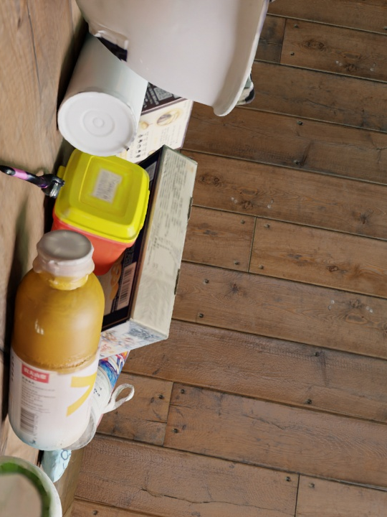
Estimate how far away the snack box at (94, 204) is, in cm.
57.4
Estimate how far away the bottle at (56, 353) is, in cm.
49.5
